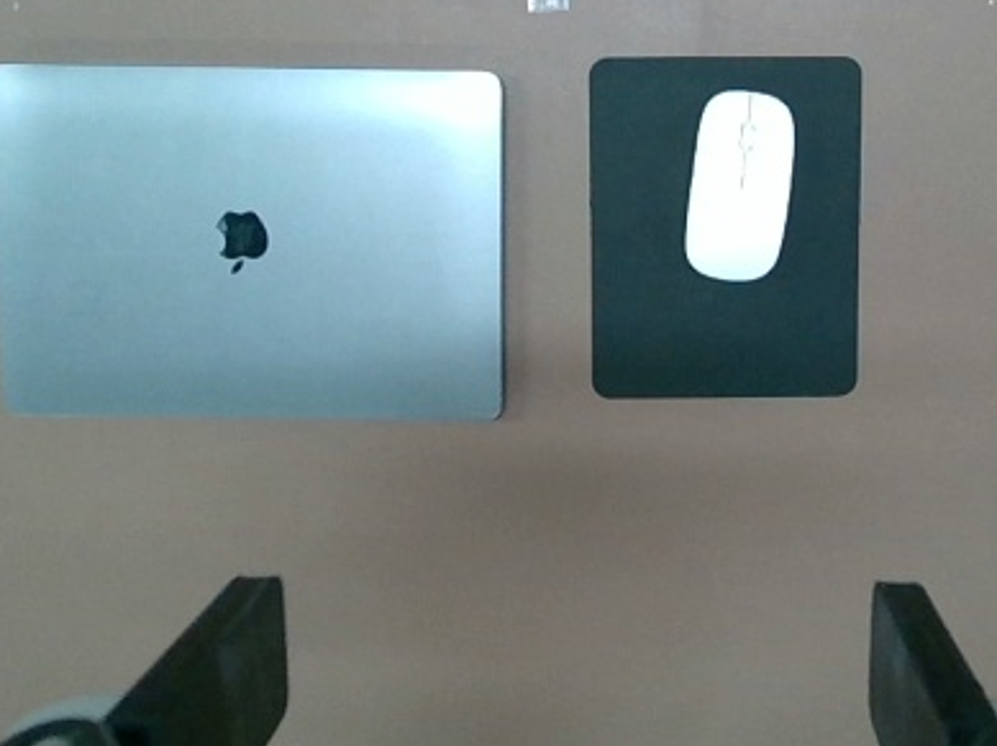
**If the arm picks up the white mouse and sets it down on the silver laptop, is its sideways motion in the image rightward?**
No

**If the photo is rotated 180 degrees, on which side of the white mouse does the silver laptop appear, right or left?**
Right

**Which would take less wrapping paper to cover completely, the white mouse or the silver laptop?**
The white mouse

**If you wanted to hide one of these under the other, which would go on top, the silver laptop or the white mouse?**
The silver laptop

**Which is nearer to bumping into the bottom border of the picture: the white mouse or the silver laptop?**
The silver laptop

